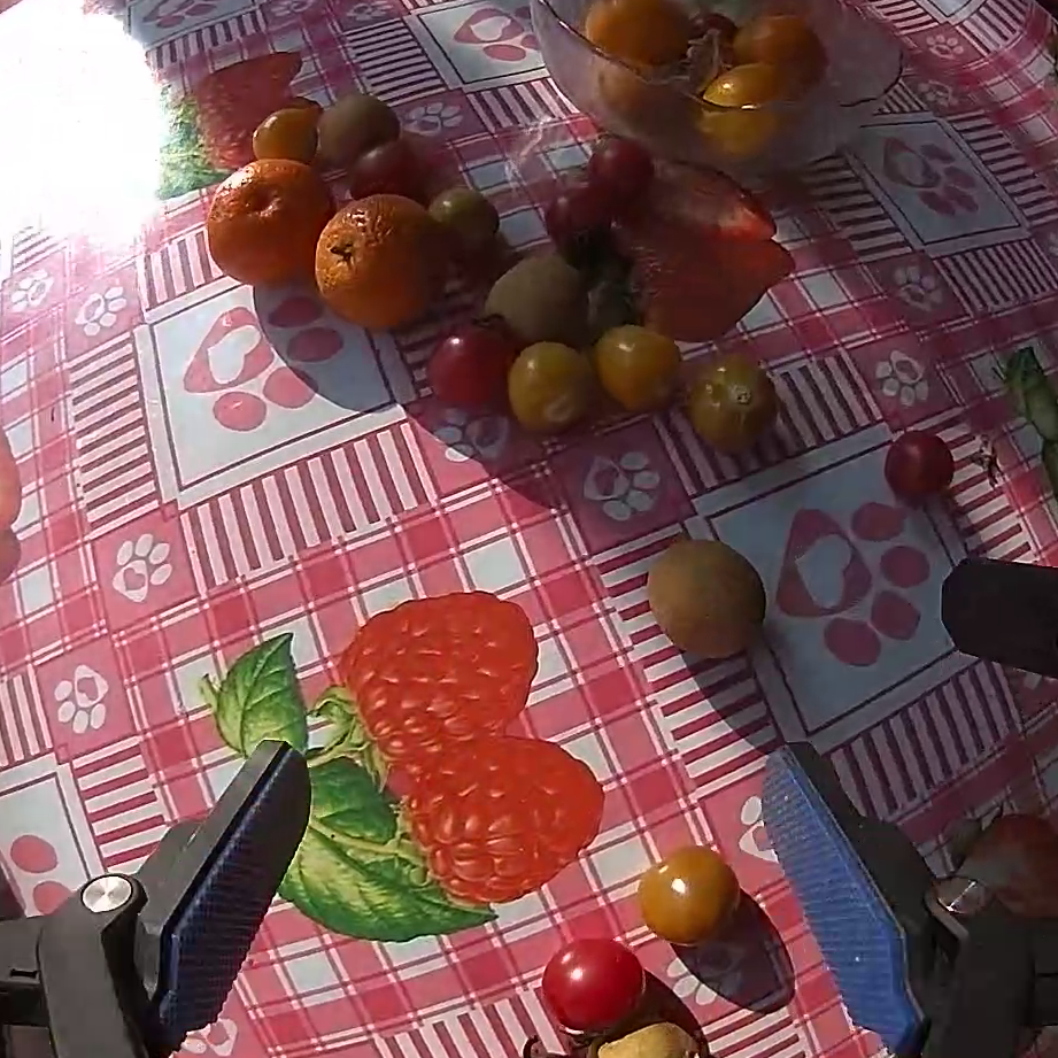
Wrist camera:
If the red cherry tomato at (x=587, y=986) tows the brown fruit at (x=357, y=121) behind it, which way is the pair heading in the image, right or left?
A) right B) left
A)
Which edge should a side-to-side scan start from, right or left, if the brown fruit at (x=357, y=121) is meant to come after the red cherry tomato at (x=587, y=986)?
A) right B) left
A)
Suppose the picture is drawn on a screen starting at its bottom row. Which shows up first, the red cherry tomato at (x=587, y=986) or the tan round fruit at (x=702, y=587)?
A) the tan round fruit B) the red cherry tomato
B)
